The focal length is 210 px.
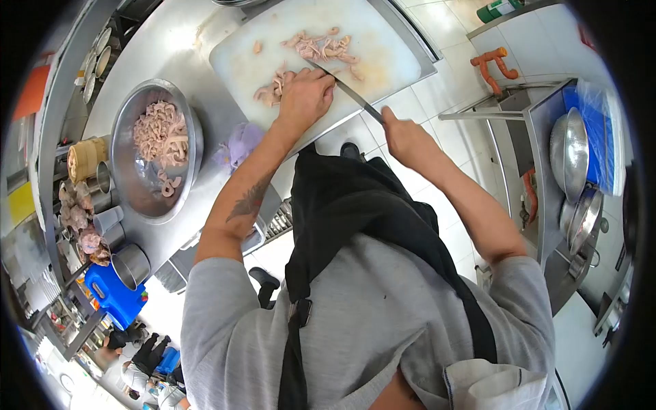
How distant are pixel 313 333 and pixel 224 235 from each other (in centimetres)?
22.9

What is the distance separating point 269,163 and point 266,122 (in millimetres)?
132

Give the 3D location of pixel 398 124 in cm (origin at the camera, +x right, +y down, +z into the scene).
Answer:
(13.3, -15.1, 31.8)

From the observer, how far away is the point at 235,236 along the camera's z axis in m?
0.347

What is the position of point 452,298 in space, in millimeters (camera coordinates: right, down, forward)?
(144, 92, 182)

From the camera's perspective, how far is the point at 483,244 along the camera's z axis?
26.6cm

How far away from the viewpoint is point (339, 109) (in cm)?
40.2

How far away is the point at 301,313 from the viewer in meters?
0.181

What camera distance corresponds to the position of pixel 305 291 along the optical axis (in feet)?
0.666

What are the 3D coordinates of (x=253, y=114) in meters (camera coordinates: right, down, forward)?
(-0.145, -0.219, 0.409)

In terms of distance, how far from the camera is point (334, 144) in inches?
49.83

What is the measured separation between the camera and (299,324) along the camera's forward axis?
0.568 ft

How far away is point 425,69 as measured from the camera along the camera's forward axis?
1.164 feet

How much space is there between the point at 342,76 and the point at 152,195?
2.033ft

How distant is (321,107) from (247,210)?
0.222m

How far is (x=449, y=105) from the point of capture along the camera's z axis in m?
1.136

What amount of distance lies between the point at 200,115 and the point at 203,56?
0.830ft
